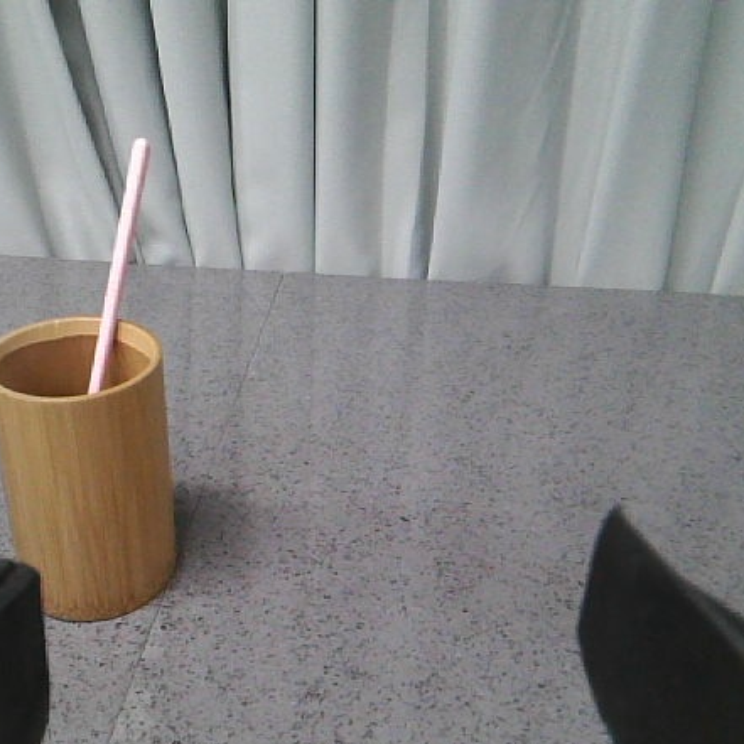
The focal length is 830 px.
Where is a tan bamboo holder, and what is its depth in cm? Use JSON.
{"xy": [85, 456], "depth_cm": 36.7}
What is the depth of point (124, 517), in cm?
39.1
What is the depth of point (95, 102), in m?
0.747
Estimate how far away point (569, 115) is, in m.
0.722
